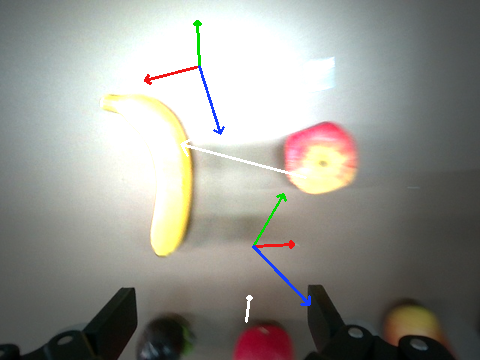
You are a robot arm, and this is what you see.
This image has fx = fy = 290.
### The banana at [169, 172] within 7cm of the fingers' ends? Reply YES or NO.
NO

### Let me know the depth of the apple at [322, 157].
approx. 26.1cm

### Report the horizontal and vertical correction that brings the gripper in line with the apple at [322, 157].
right 8.2cm, up 7.6cm

